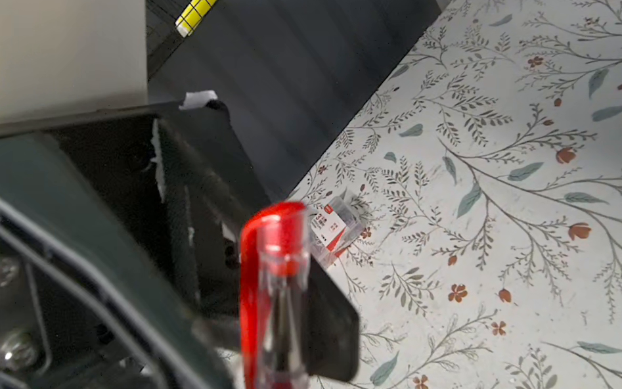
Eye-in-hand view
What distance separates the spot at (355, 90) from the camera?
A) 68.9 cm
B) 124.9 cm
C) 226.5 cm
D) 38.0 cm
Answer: A) 68.9 cm
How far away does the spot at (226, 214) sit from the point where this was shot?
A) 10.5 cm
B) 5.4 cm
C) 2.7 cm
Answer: A) 10.5 cm
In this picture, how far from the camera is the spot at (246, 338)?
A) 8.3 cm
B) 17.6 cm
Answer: A) 8.3 cm
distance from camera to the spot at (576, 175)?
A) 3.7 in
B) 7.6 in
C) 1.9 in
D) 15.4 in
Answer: D) 15.4 in
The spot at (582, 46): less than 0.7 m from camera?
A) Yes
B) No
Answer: A) Yes
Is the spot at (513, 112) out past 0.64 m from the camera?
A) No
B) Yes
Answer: A) No
